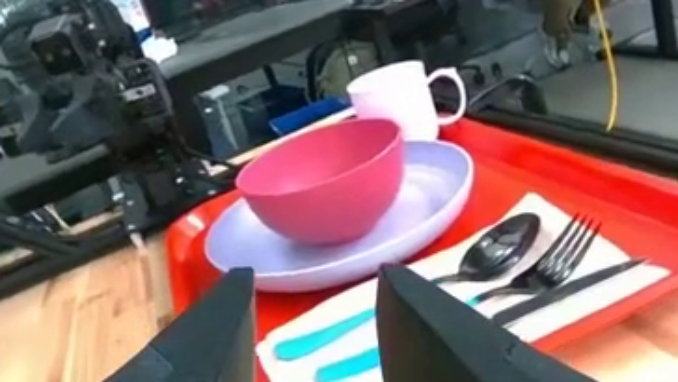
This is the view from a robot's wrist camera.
<question>The point at (675, 101) — depth?
(A) 180.4 cm
(B) 271.7 cm</question>
<answer>B</answer>
<question>So is the point at (82, 168) further from the camera than 200 cm, would you say?
(A) No
(B) Yes</question>
<answer>A</answer>
<question>When you look at this photo, can you tell me which of the two, the point at (92, 79) or the point at (496, 366), is positioned farther away from the camera that took it?
(A) the point at (92, 79)
(B) the point at (496, 366)</question>
<answer>A</answer>
<question>What's the distance to the point at (200, 222) from the camera position?
(A) 67.4 cm
(B) 37.8 cm
(C) 214.4 cm
(D) 120.2 cm</question>
<answer>A</answer>
<question>What is the distance between the camera and the point at (231, 243)?
(A) 55.5 cm
(B) 101.7 cm</question>
<answer>A</answer>
<question>need distance the point at (675, 101) to the point at (200, 222)
(A) 259.2 cm
(B) 543.8 cm
(C) 375.4 cm
(D) 178.9 cm</question>
<answer>A</answer>
